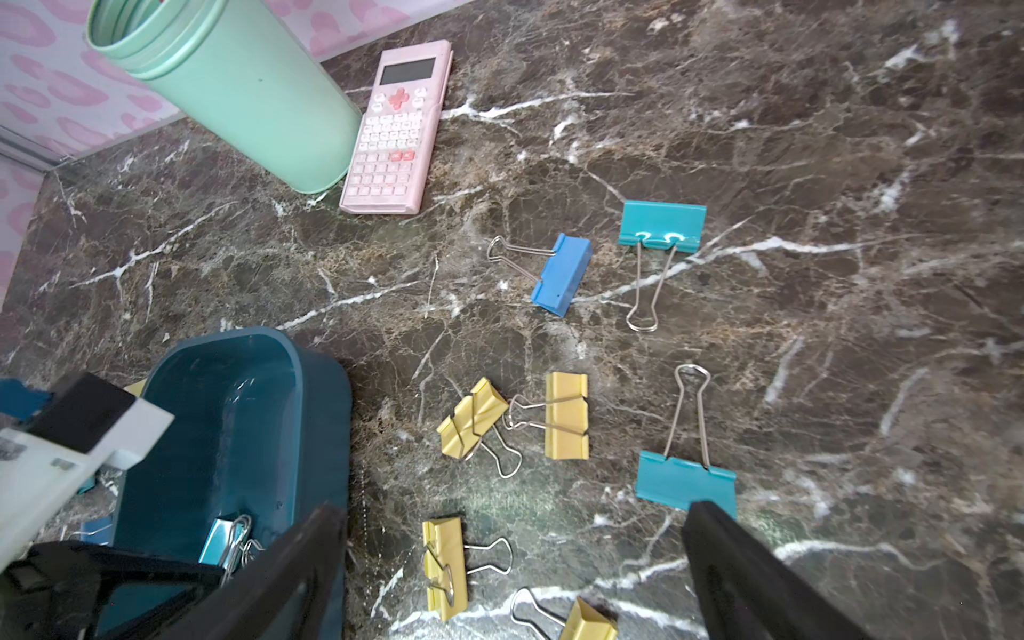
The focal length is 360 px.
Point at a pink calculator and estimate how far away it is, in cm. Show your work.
Position in the image: (385, 181)
Edge pixels: (378, 214), (414, 45)
Span in pixels = √((414 − 378)² + (214 − 45)²) = 173 px
Actual span ≈ 16.3 cm
Depth = focal length × actual span ÷ span in pixels = 360 × 16.3 ÷ 173 = 33.9 cm
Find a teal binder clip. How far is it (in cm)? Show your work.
Position in the image: (677, 483)
Edge pixels: (684, 509), (707, 372)
Span in pixels = √((707 − 684)² + (509 − 372)²) = 139 px
Actual span ≈ 7.7 cm
Depth = focal length × actual span ÷ span in pixels = 360 × 7.7 ÷ 139 = 19.9 cm
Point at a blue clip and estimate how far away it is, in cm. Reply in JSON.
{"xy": [560, 278], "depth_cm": 24.9}
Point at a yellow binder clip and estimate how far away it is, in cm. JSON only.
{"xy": [446, 572], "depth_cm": 22.7}
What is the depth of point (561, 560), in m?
0.23
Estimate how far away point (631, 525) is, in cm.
21.9
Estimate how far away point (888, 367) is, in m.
0.20
